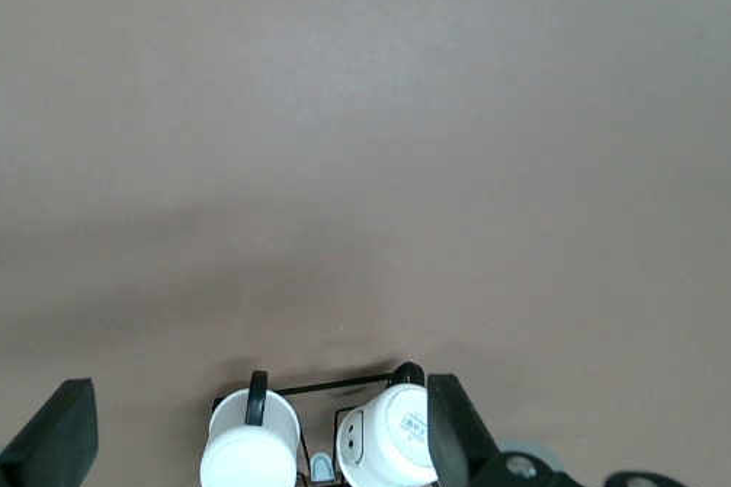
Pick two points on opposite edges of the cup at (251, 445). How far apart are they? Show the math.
True span ≈ 7.9 cm
Opposite edges: (209, 442), (295, 450)
Span in the image = √((295 - 209)² + (450 - 442)²) = 86 px
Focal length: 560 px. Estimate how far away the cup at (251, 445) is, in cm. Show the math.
Depth = focal length · true span / span in the image = 560 · 7.9 / 86 = 51.4 cm
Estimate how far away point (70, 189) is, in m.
0.611
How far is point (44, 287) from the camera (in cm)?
62.3
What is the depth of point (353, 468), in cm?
53.6
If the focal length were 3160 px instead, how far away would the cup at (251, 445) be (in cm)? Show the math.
Depth = focal length · true span / span in the image = 3160 · 7.9 / 86 = 290.3 cm
